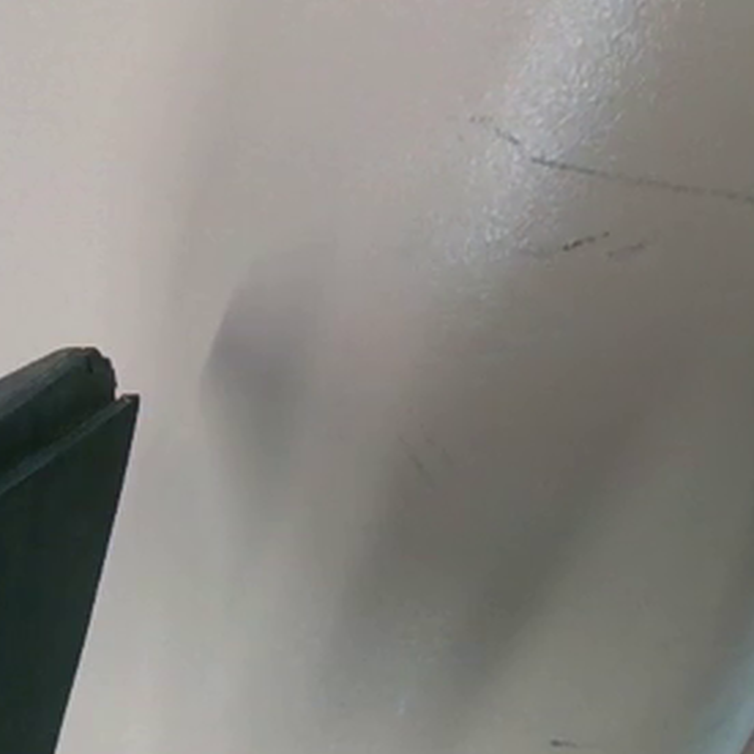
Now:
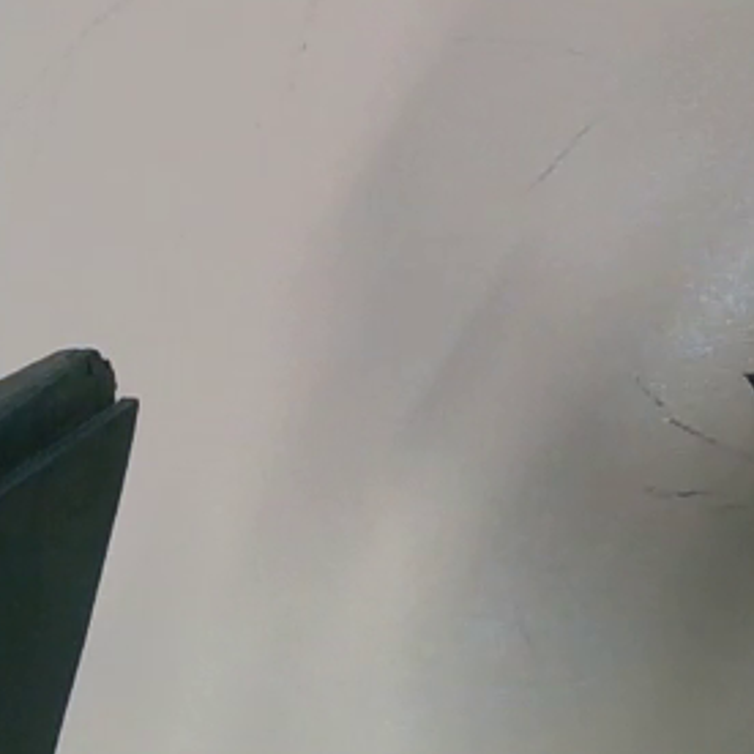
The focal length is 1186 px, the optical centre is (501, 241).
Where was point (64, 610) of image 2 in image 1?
on the gripper
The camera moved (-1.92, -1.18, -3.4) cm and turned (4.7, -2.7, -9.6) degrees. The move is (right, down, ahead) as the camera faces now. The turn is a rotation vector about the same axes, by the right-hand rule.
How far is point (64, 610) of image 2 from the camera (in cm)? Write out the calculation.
In image 1: it moves with the camera, so can't triangulate
Depth ≈ 12.9 cm
